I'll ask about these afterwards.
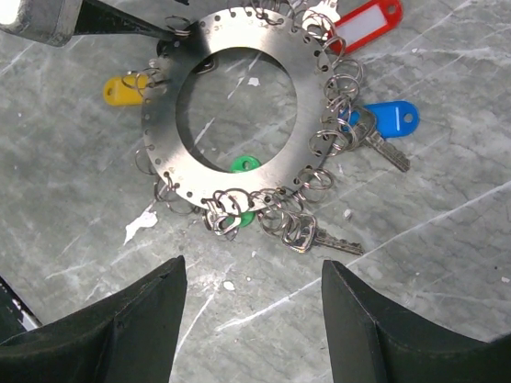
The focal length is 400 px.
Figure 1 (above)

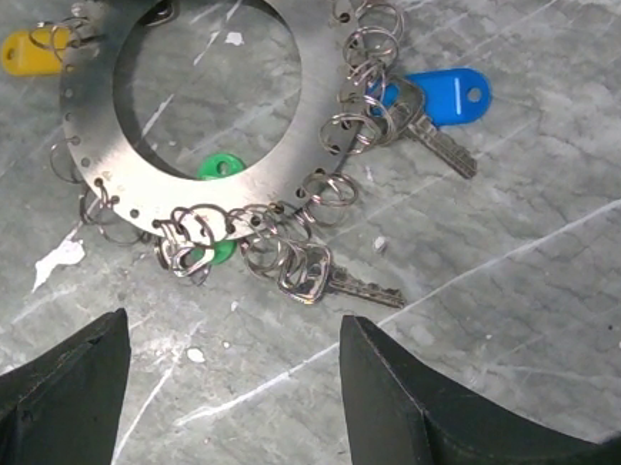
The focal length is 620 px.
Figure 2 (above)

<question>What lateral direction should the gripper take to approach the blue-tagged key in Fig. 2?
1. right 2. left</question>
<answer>1.</answer>
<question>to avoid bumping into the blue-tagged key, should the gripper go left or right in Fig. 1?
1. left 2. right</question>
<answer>1.</answer>
